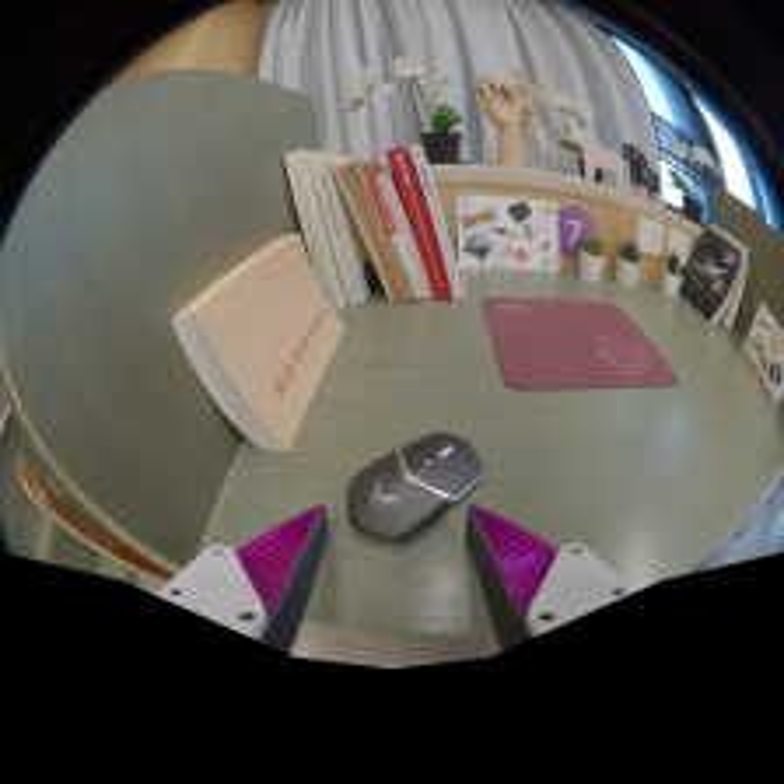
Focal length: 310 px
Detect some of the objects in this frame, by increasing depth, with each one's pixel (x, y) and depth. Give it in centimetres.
1. black computer mouse: [407, 488]; 19.8 cm
2. beige book: [264, 334]; 26.4 cm
3. white book: [425, 173]; 33.3 cm
4. red book: [404, 173]; 33.6 cm
5. brown book: [358, 176]; 33.8 cm
6. red mouse pad: [537, 344]; 34.7 cm
7. white book: [306, 201]; 35.7 cm
8. white book: [407, 246]; 41.0 cm
9. white book: [348, 250]; 42.3 cm
10. small potted plant: [628, 264]; 45.3 cm
11. small potted plant: [593, 253]; 47.2 cm
12. sticker sheet: [509, 232]; 51.4 cm

